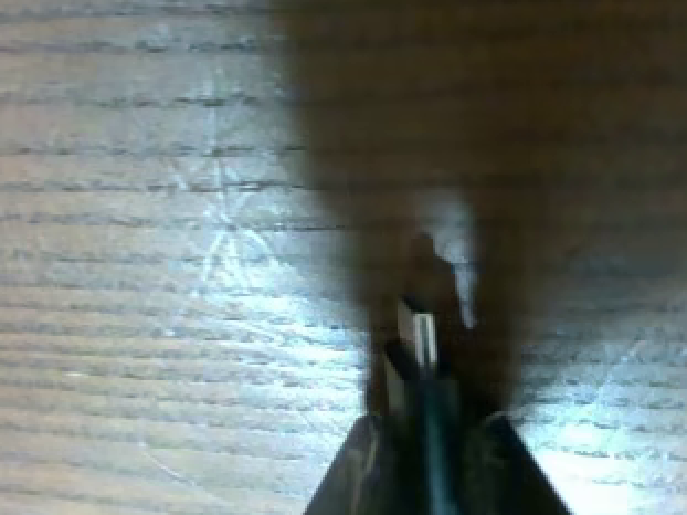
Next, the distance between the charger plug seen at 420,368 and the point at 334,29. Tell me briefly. About 42 millimeters apart.
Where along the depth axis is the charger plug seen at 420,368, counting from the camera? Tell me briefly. 88 millimeters, roughly.
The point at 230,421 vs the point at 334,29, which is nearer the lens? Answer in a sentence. That's the point at 334,29.
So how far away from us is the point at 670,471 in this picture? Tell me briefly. Roughly 93 millimeters.
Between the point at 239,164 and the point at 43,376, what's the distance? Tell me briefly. Just about 49 millimeters.
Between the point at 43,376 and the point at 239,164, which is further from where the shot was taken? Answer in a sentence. The point at 43,376 is deeper.
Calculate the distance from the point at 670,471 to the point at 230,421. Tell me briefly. Around 60 millimeters.
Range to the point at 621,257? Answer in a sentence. It's 76 millimeters away.
